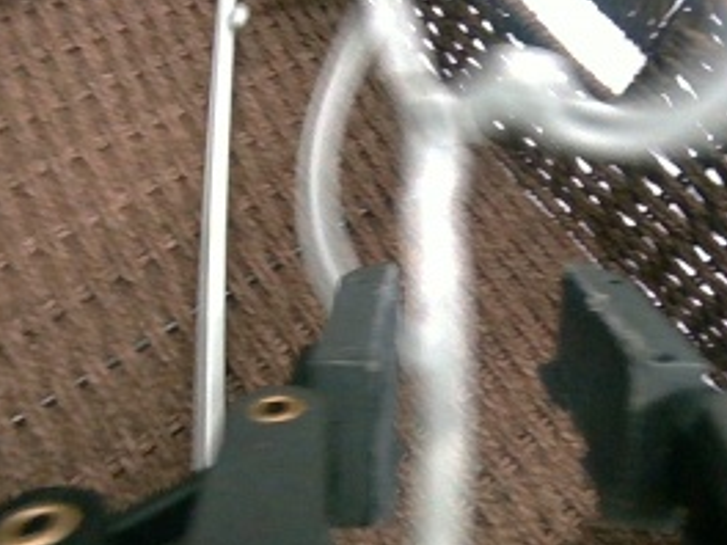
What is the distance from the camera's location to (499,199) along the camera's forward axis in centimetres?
25.1

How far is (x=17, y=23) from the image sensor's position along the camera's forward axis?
26.1cm

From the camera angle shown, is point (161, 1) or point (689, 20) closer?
point (689, 20)

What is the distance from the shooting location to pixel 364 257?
233 mm

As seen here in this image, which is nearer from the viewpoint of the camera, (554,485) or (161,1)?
(554,485)

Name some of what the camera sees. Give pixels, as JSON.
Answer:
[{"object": "pale hanger", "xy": [441, 359]}]

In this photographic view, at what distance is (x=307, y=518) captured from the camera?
0.054 metres

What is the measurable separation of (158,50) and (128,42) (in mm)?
13

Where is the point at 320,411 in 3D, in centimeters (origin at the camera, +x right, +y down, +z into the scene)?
(-0.5, 1.6, 7.0)

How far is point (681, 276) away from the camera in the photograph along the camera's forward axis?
0.693 feet

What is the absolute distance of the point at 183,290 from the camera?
21.9 cm

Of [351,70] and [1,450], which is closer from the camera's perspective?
[1,450]

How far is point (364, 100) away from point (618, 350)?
0.690 feet

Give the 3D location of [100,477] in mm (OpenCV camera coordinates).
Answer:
(-80, 63, 191)

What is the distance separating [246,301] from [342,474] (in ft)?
0.491

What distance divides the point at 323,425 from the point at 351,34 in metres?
0.248

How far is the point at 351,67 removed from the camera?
0.272 m

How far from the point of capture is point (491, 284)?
23.3 centimetres
